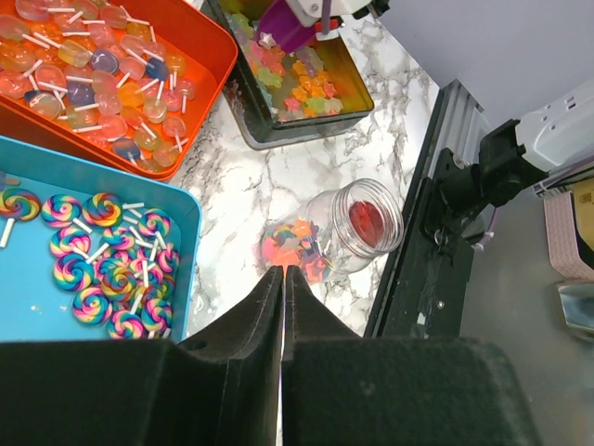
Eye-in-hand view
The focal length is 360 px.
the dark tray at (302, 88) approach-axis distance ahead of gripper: 35.0 centimeters
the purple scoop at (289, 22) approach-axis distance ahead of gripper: 33.3 centimeters
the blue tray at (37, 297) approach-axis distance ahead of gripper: 4.1 centimeters
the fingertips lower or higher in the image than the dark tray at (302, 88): lower
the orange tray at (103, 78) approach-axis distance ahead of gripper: 22.3 centimeters
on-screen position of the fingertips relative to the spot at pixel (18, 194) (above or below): below
